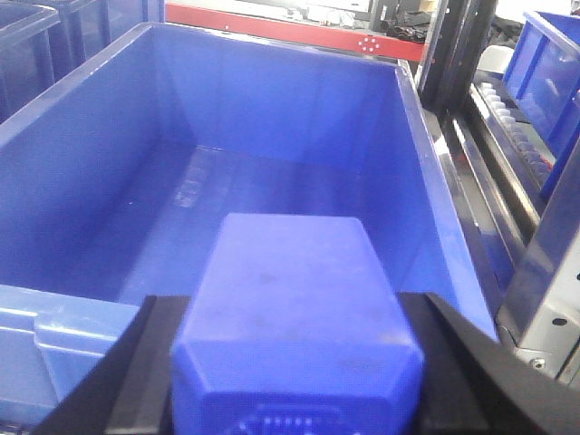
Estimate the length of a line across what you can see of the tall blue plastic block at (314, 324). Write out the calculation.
True size ~ 3.7 cm
Edges: (182, 324), (408, 324)
Size in pixels = 408 - 182 = 226 px
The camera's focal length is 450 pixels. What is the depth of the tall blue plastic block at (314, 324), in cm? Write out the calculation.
Depth = focal length * true size / size in pixels = 450 * 3.7 / 226 = 7.4 cm
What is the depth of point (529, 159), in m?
0.783
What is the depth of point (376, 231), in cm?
52.1
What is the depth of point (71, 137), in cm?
42.3
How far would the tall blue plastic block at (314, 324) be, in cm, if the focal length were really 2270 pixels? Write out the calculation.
Depth = focal length * true size / size in pixels = 2270 * 3.7 / 226 = 37.2 cm
